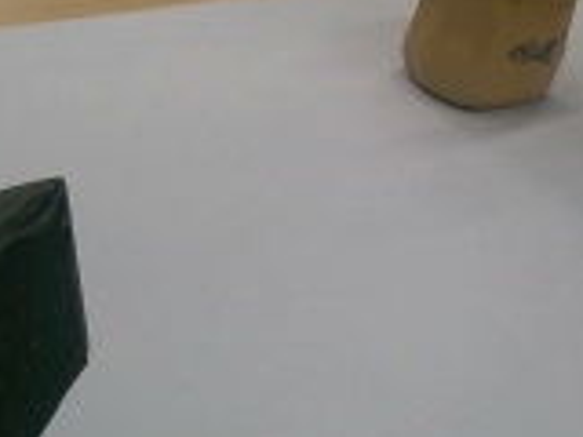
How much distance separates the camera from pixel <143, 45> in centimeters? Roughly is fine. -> approx. 41 cm
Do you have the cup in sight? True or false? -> true
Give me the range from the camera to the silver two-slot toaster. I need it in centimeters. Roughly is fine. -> no silver two-slot toaster in this image
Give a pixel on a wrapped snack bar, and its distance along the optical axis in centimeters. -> can't see any wrapped snack bar
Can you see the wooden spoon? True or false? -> false
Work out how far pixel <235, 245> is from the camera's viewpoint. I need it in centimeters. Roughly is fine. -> approx. 28 cm
